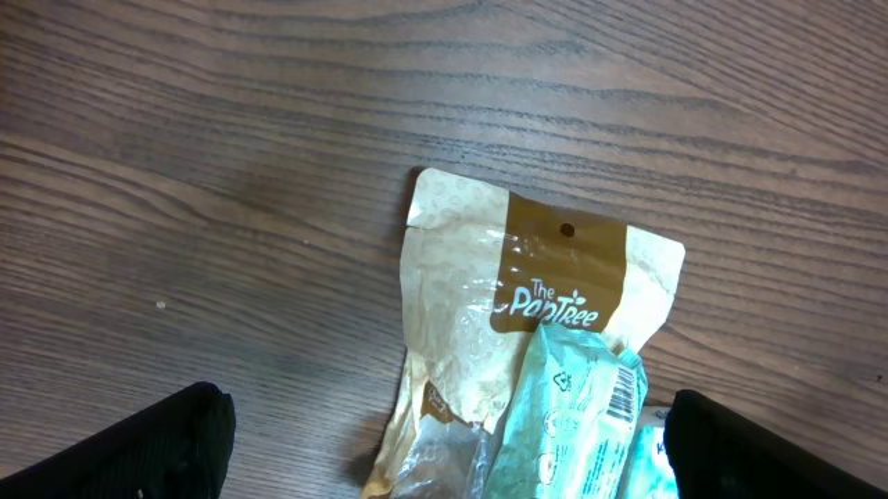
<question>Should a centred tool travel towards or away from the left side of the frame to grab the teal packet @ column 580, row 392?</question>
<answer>away from</answer>
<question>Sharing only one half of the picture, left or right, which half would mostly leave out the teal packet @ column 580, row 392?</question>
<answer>left</answer>
